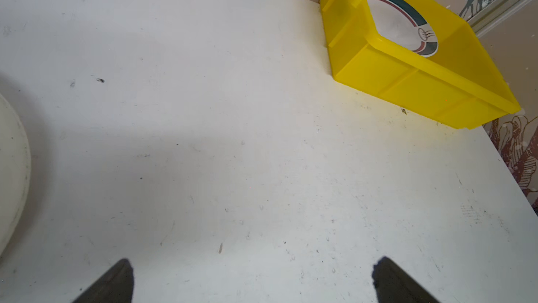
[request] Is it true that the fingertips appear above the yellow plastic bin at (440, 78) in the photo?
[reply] no
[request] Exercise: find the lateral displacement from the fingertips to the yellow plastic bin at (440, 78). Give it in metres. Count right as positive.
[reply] 0.297
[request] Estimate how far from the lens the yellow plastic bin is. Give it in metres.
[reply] 0.384
